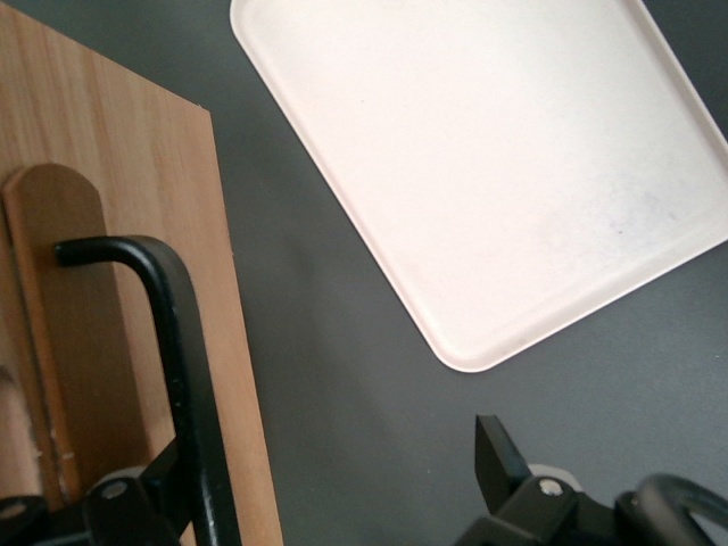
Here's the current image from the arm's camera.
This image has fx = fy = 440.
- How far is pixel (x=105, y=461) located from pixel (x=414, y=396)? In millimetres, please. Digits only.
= 302
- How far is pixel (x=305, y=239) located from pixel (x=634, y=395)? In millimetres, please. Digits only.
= 312
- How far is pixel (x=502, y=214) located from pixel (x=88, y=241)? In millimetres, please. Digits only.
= 309
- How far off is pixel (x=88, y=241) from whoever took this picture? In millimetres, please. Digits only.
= 119
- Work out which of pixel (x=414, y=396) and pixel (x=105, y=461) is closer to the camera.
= pixel (x=105, y=461)
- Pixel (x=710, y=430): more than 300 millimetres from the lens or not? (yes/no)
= yes
